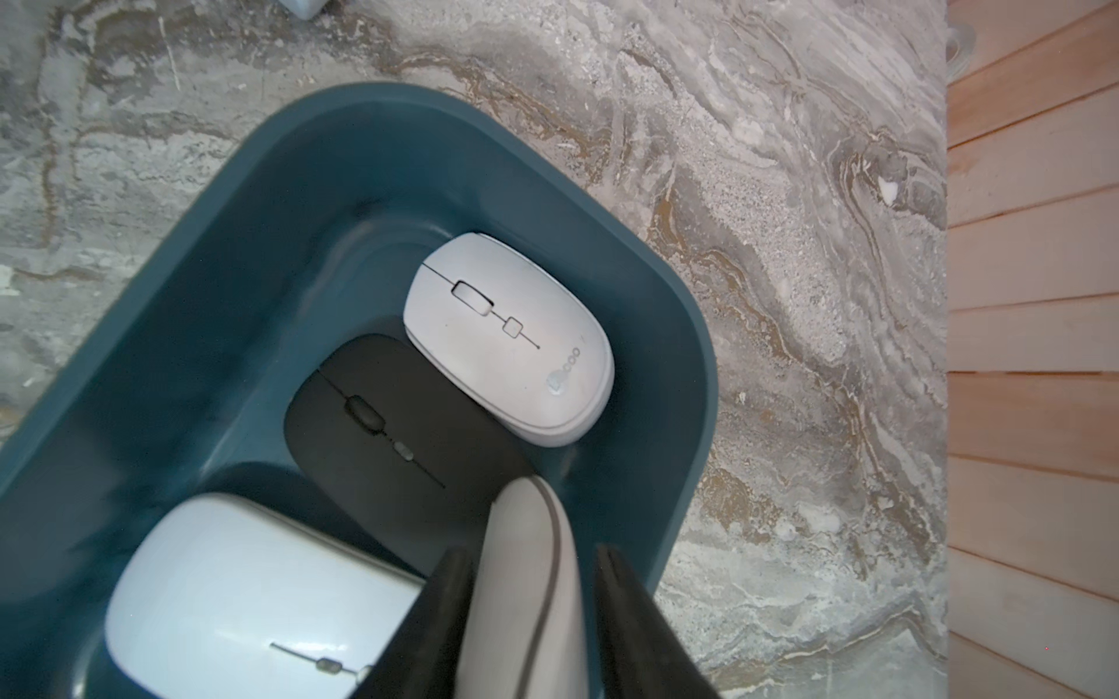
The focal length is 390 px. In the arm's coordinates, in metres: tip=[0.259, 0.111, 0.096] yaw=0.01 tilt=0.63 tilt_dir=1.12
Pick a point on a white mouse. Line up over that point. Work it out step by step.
White mouse: at (508, 338)
Spot straight below the gripper: (489, 494)
Offset right in the picture ~ 0.006 m
Offset up in the picture ~ 0.058 m
Picture right, in the arm's axes = (cos(yaw), sin(yaw)) = (cos(0.01), sin(0.01)) = (1.000, 0.010)
Picture up, in the arm's axes = (-sin(yaw), cos(yaw)) = (-0.010, 1.000)
Move = offset right * picture right + offset up * picture up = 0.006 * (1.000, 0.010) + 0.058 * (-0.010, 1.000) = (0.005, 0.058) m
New position = tip + move = (0.259, 0.111) + (0.005, 0.058) = (0.264, 0.169) m
Distance to move = sqrt(0.005**2 + 0.058**2) = 0.058 m
Already lined up (within 0.02 m)? 0.058 >= 0.02, so no
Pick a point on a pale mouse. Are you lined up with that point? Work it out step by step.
Pale mouse: at (242, 593)
Spot straight below the gripper: (489, 494)
Offset right in the picture ~ -0.081 m
Offset up in the picture ~ -0.022 m
Picture right, in the arm's axes = (cos(yaw), sin(yaw)) = (cos(0.01), sin(0.01)) = (1.000, 0.010)
Picture up, in the arm's axes = (-sin(yaw), cos(yaw)) = (-0.010, 1.000)
Move = offset right * picture right + offset up * picture up = -0.081 * (1.000, 0.010) + (-0.022) * (-0.010, 1.000) = (-0.081, -0.023) m
New position = tip + move = (0.259, 0.111) + (-0.081, -0.023) = (0.178, 0.088) m
Distance to move = sqrt((-0.081)**2 + (-0.023)**2) = 0.084 m
Lined up (within 0.02 m)? 0.084 >= 0.02, so no
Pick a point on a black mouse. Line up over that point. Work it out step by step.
Black mouse: at (393, 435)
Spot straight below the gripper: (489, 494)
Offset right in the picture ~ -0.038 m
Offset up in the picture ~ 0.022 m
Picture right, in the arm's axes = (cos(yaw), sin(yaw)) = (cos(0.01), sin(0.01)) = (1.000, 0.010)
Picture up, in the arm's axes = (-sin(yaw), cos(yaw)) = (-0.010, 1.000)
Move = offset right * picture right + offset up * picture up = -0.038 * (1.000, 0.010) + 0.022 * (-0.010, 1.000) = (-0.038, 0.022) m
New position = tip + move = (0.259, 0.111) + (-0.038, 0.022) = (0.221, 0.133) m
Distance to move = sqrt((-0.038)**2 + 0.022**2) = 0.044 m
Already lined up (within 0.02 m)? 0.044 >= 0.02, so no
